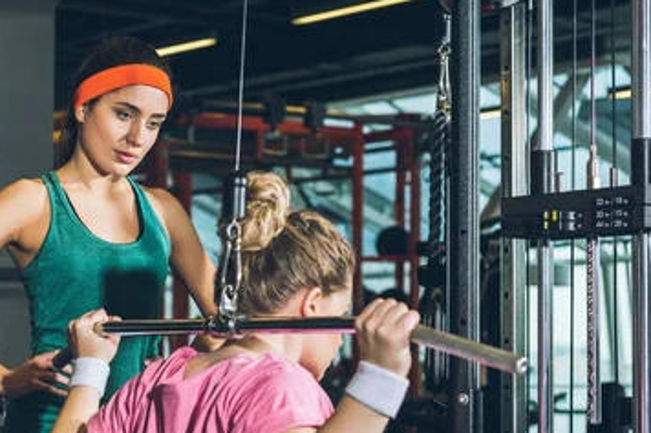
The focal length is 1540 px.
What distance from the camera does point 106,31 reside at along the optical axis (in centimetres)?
1131

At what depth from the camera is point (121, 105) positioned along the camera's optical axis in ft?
9.37

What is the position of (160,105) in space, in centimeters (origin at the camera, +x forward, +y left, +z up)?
(289, 31, 21)

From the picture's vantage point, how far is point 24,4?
498 cm

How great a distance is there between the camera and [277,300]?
208cm

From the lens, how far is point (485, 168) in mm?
14932

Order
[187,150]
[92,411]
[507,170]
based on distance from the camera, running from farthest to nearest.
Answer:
1. [187,150]
2. [507,170]
3. [92,411]

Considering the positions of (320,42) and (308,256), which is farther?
(320,42)

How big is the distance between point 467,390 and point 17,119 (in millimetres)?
2738

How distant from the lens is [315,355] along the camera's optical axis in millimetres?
2124

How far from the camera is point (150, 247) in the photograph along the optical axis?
2.90 m

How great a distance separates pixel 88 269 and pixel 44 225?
0.12m

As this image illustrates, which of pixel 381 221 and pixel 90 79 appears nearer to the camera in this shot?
pixel 90 79

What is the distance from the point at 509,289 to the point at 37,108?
8.50 ft

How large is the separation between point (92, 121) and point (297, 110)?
19.7ft

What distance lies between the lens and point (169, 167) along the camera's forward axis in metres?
8.59

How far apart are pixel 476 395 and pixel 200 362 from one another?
0.63 metres

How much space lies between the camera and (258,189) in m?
2.33

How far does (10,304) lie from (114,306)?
204 centimetres

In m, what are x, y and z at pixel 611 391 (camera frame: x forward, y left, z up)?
(2.72, -0.50, -0.31)

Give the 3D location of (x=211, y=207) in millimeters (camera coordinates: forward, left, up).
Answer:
(17225, 1281, 103)

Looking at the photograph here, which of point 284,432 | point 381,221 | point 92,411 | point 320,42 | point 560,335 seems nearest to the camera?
point 284,432

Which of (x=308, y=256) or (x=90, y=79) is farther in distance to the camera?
(x=90, y=79)
